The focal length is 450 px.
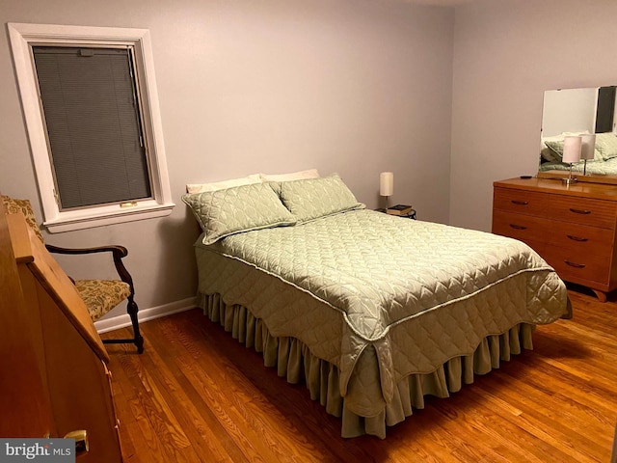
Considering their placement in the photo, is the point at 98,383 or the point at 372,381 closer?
the point at 98,383

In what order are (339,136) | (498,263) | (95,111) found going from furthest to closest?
1. (339,136)
2. (95,111)
3. (498,263)

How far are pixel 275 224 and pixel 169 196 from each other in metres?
0.81

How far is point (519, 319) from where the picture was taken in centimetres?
248

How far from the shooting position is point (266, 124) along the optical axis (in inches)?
139

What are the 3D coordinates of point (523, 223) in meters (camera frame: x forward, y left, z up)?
(3.65, -1.74, 0.07)

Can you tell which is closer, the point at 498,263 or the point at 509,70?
the point at 498,263

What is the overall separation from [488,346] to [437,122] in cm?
279

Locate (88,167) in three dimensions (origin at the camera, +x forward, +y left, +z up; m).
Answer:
(3.00, 1.47, 0.43)

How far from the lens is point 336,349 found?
1.98 metres

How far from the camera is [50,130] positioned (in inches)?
111

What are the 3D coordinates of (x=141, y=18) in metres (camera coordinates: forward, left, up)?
(2.91, 1.09, 1.38)

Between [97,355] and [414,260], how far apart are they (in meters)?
1.66

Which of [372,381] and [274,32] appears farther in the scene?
[274,32]

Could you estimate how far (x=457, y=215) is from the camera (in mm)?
4852

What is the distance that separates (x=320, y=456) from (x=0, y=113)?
2.55 m

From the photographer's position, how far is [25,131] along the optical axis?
2674 mm

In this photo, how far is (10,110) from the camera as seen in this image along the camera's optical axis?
2.62m

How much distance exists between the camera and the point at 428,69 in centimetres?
437

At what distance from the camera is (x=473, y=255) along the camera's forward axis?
2328mm

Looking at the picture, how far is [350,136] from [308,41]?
0.87 metres

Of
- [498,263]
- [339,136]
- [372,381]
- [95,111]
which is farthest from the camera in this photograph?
[339,136]

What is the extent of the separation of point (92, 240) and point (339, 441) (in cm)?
207
